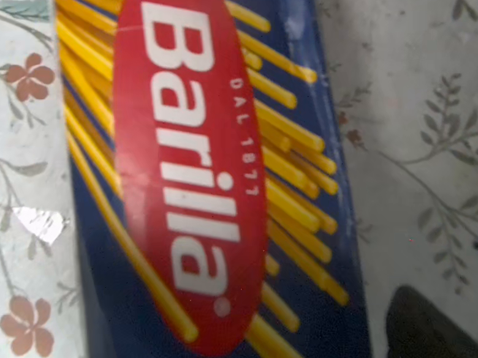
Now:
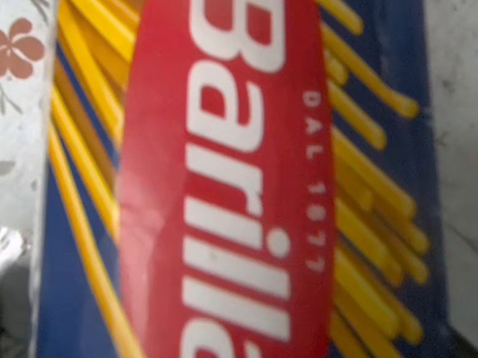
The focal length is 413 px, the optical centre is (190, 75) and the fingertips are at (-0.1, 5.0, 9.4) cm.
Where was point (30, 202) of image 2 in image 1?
[63, 189]
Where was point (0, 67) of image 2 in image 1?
[23, 93]
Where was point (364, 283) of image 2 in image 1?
[289, 199]
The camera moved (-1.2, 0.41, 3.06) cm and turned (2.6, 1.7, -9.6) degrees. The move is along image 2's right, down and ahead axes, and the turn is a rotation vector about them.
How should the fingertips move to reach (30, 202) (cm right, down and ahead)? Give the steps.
Match in image 1: (63, 189)
Lens distortion: small
Without the rotation = (63, 189) rotated by (-2.6, -1.7, 9.6) degrees = (29, 186)
Shift in y = 186 - 202 = -16 px
Pixels from centre = 186 - 75 = 111 px
Depth = (focal length * move down - pixels from centre * move ahead) / shift = (413 * 0.41 - 111 * 3.06) / (-16) = (169.33 - 339.66) / (-16) = -170.33 / (-16) = 10.6 cm
Right of the camera: about -4.1 cm
Down from the camera: about 3.1 cm
Offset = (right, down, depth) - fingertips = (-4.1, 3.1, 10.6) - (-0.1, 5.0, 9.4) = (-4.0, -1.9, 1.2) cm
Is that point where the fingertips would close? no
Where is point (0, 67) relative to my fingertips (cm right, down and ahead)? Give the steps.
Match in image 1: (23, 93)
Lens distortion: small, but non-square pixels can throw off triangulation
Estimated depth: about 10.4 cm
Right of the camera = (x - centre x) * depth / focal length = (0 - 190) * 10.4 / 413 = -4.8 cm
Down from the camera = (y - centre y) * depth / focal length = (67 - 75) * 10.4 / 413 = -0.2 cm
Offset = (right, down, depth) - fingertips = (-4.8, -0.2, 10.4) - (-0.1, 5.0, 9.4) = (-4.7, -5.2, 1.0) cm
Is that point where the fingertips would close? no
